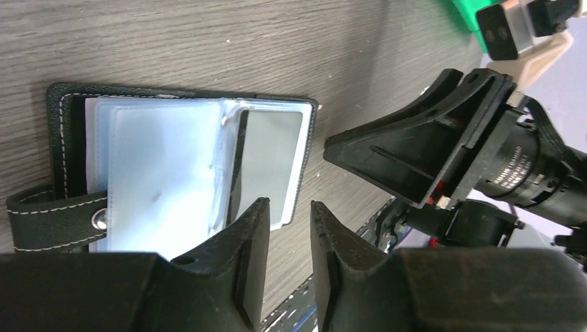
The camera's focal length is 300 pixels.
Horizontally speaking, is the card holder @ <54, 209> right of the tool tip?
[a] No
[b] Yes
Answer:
[a]
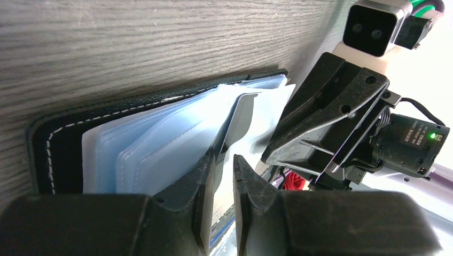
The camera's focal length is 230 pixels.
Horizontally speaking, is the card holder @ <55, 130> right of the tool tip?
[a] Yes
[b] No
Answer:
[b]
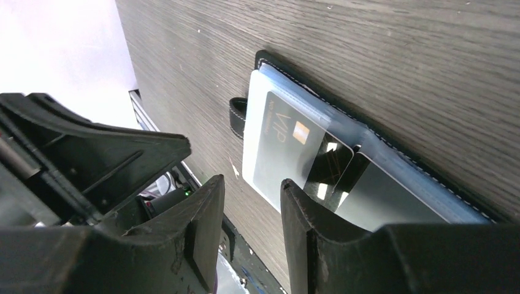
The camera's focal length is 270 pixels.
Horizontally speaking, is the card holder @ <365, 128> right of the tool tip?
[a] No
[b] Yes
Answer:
[b]
